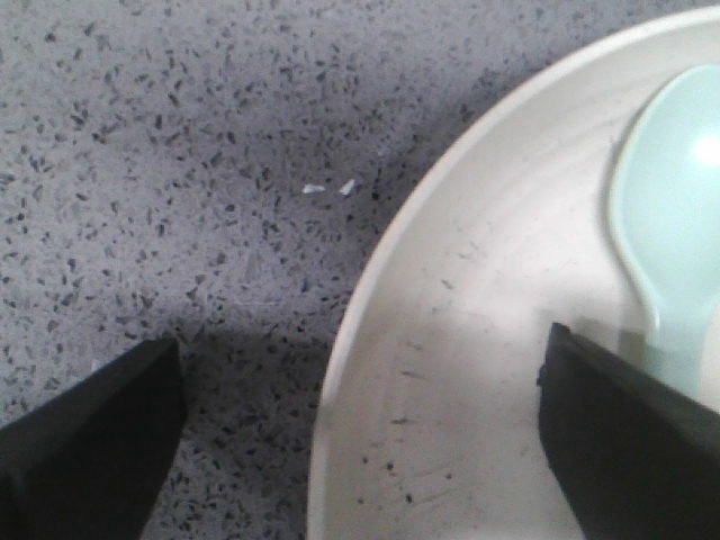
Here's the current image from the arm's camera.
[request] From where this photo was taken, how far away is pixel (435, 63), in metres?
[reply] 0.135
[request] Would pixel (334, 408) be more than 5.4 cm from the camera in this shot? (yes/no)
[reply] yes
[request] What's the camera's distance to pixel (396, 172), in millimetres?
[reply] 133
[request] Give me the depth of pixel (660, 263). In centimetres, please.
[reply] 12.4
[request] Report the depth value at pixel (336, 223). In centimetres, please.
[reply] 13.1
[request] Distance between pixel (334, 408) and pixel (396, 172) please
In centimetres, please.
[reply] 5.6
